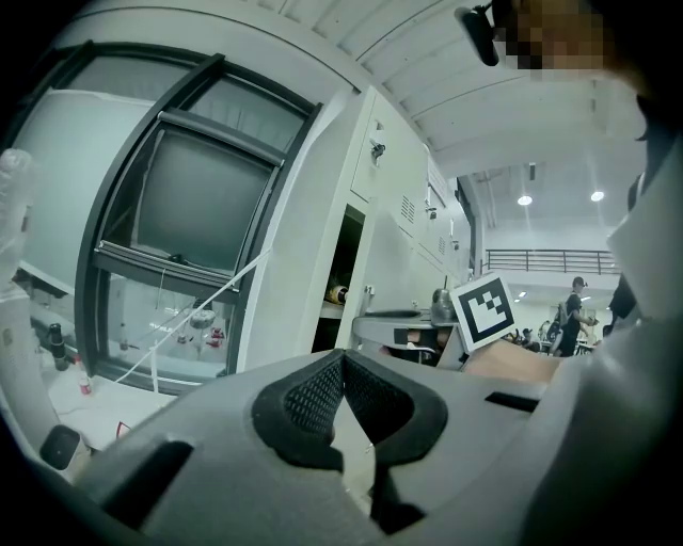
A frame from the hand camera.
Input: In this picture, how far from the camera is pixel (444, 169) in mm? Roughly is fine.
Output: In this image, the depth of pixel (444, 169) is roughly 1405 millimetres.
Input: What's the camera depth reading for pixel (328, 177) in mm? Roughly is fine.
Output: From the lens, pixel (328, 177) is about 332 millimetres away.
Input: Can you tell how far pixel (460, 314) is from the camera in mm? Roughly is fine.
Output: Pixel (460, 314) appears at a camera distance of 132 millimetres.
